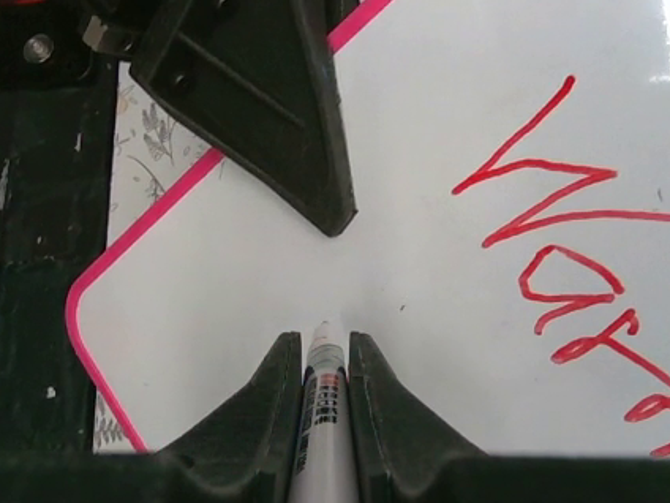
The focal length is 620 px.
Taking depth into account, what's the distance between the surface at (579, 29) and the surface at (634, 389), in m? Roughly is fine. 0.10
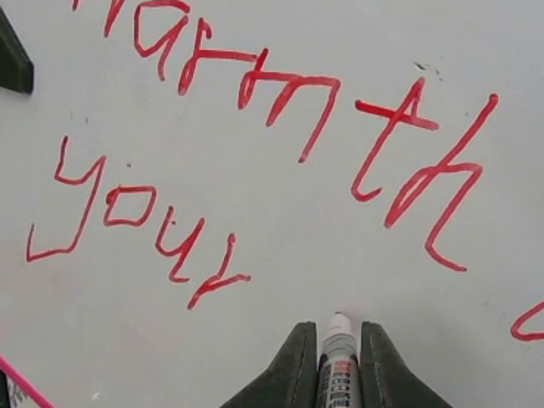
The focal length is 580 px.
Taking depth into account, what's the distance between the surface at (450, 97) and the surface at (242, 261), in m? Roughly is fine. 0.10
